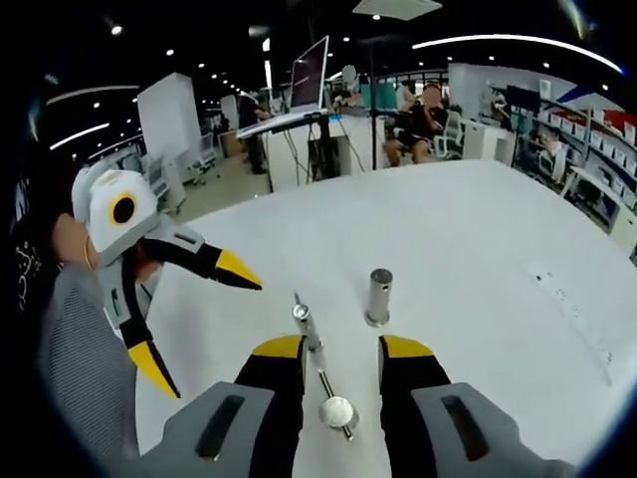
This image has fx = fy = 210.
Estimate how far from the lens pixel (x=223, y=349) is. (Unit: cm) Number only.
18.9
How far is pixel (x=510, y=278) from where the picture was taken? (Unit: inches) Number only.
8.5
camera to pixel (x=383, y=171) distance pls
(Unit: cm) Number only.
54.8
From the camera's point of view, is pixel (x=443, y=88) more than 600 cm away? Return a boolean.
False
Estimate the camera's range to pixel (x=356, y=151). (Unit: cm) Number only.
191.8
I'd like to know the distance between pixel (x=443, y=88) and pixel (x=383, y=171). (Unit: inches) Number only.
210.4
